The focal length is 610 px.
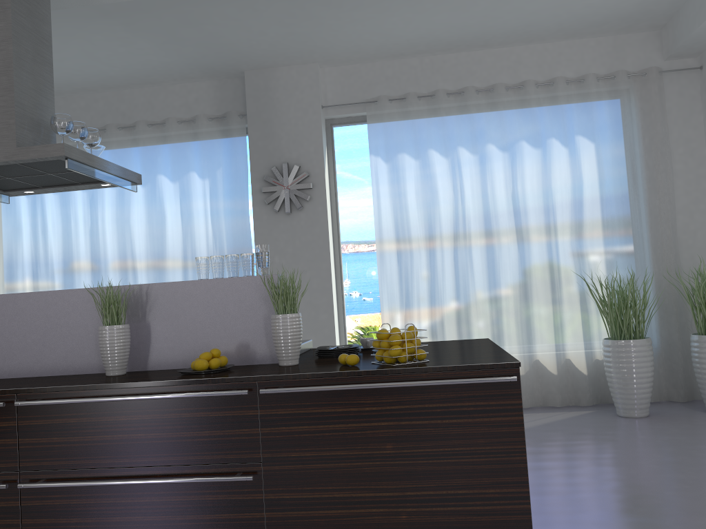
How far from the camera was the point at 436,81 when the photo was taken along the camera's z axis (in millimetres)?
6067

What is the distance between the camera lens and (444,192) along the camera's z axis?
19.5ft

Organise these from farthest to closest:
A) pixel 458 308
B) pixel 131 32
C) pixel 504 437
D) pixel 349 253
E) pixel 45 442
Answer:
pixel 349 253 > pixel 458 308 > pixel 131 32 > pixel 45 442 > pixel 504 437

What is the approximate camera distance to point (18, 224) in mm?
6482

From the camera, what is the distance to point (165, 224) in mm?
6303

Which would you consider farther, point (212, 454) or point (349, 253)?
point (349, 253)

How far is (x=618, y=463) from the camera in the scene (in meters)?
3.86

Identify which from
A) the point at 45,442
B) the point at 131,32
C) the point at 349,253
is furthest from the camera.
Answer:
the point at 349,253

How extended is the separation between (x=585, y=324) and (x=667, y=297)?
0.79 m

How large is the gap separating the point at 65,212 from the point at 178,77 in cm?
184

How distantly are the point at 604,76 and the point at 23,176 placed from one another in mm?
5050

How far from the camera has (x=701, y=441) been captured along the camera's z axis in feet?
13.9

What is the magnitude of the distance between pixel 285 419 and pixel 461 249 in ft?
12.0

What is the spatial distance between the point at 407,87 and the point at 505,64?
97 centimetres

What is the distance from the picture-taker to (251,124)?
20.1 feet

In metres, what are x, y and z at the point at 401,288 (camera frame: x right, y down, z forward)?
(0.47, 0.24, 5.92)

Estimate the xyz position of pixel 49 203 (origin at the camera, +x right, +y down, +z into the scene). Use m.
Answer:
(-3.18, -0.64, 6.42)

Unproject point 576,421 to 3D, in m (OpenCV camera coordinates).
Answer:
(1.87, 1.31, 5.11)

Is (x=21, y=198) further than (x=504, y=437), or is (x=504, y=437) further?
(x=21, y=198)

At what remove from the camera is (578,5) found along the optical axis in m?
5.18

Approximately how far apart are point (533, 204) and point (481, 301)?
3.43 feet

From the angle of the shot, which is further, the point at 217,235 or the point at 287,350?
the point at 217,235

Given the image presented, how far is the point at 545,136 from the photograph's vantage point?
5.86 meters
